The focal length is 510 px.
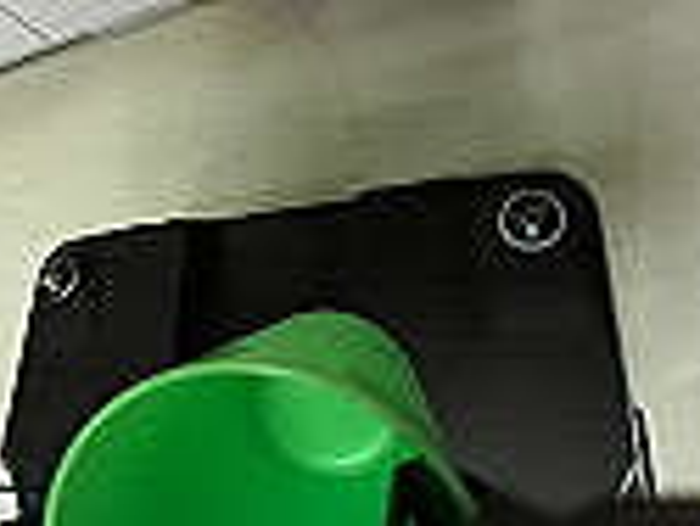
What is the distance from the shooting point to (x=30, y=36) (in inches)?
39.96

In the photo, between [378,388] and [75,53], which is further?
[75,53]

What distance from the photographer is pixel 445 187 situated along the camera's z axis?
470 millimetres

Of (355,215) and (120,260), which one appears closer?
(355,215)

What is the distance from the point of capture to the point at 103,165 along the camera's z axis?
1028 millimetres

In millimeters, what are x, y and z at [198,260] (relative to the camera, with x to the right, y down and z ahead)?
(-175, -3, 592)

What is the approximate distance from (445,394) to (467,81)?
0.551 metres

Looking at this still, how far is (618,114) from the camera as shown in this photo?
70.7 centimetres

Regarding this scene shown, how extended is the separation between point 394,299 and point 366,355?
0.308 metres

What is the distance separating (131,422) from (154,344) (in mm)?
442

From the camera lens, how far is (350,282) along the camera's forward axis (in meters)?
0.477

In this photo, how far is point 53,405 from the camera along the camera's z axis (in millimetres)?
591

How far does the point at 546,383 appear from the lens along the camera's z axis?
40.5 centimetres

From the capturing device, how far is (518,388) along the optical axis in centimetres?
41.1

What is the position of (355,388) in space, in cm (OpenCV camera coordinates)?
(0.1, 3.1, 12.3)

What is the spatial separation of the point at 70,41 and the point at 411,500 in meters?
1.324

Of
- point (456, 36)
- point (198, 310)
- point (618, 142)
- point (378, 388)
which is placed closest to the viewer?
point (378, 388)
